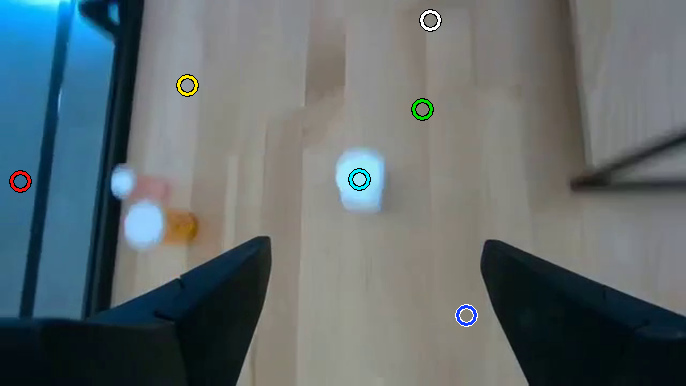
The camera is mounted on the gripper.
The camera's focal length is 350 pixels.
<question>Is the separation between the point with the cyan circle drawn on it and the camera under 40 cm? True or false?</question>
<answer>True.</answer>
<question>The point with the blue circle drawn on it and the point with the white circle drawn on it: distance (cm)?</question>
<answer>~32.2 cm</answer>
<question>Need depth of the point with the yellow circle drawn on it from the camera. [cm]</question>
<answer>44.6 cm or so.</answer>
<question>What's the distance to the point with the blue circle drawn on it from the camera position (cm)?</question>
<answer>Estimated at 33.7 cm.</answer>
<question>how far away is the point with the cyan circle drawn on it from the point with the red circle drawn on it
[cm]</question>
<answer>It comes to 181.5 cm.</answer>
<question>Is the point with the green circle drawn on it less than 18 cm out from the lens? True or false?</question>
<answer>False.</answer>
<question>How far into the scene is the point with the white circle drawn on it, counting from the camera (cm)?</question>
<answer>It's roughly 39.3 cm from the lens.</answer>
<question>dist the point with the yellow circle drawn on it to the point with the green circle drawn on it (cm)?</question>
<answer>It's about 30.1 cm.</answer>
